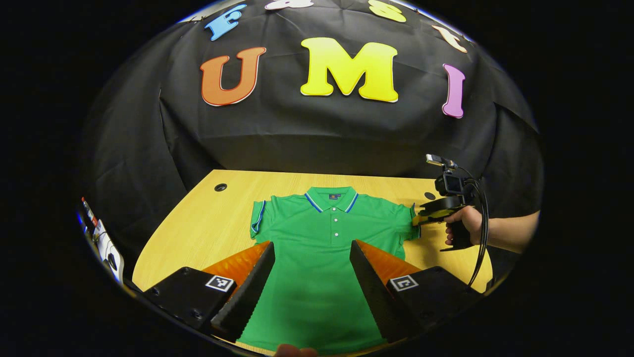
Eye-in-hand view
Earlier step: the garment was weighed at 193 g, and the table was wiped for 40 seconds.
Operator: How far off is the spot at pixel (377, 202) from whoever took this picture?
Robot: The camera is 46.4 cm from the spot at pixel (377, 202).
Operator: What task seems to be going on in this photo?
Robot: Someone seems to be handling or folding a polo shirt with hand-held grippers.
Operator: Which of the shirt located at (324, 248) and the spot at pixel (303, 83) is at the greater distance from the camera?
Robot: The more distant is the spot at pixel (303, 83).
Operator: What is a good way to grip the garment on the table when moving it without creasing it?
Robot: Gently, by its edges
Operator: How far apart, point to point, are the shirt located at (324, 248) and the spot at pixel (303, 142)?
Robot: Close to 40.7 cm.
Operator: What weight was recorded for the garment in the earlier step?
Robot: 193 g
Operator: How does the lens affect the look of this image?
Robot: A fisheye lens gives a round, distorted view with black corners.
